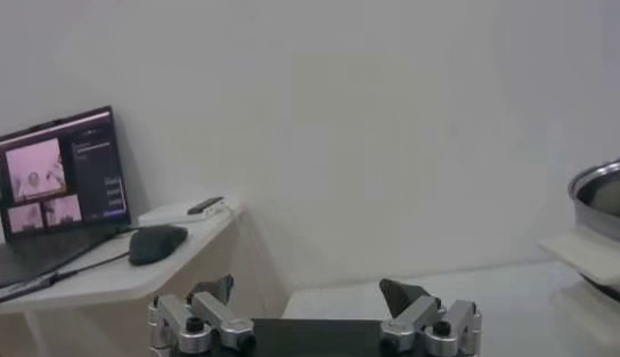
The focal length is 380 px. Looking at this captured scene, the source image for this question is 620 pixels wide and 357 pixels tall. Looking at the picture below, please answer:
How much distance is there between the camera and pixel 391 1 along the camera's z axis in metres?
0.644

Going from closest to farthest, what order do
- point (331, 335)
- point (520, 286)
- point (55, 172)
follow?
point (331, 335), point (520, 286), point (55, 172)

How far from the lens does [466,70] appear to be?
0.642 m

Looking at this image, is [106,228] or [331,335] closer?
[331,335]

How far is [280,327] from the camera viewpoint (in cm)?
16.5

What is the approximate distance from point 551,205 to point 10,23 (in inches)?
44.60

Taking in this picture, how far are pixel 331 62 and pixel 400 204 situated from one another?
289 millimetres

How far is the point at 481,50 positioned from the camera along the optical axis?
24.90 inches

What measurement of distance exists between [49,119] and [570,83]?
101.4cm

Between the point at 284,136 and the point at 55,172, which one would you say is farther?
the point at 55,172

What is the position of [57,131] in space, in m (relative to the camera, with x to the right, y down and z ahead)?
(-0.547, -0.101, 0.786)

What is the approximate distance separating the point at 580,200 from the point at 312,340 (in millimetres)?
362

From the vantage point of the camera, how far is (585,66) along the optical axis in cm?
60.8

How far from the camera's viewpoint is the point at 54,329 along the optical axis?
0.919 meters

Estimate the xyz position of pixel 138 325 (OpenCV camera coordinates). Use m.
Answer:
(-0.414, 0.353, 0.868)

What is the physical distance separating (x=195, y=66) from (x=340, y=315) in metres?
0.538

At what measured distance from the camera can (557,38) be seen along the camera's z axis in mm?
608

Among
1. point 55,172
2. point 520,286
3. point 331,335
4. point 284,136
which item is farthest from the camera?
point 55,172

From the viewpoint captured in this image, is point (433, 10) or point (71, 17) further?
point (71, 17)

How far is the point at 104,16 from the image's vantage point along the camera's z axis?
743 mm

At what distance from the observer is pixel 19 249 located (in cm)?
72.7

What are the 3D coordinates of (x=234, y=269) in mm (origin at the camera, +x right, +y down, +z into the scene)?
(-163, 196, 792)

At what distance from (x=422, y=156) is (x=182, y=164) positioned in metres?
0.473
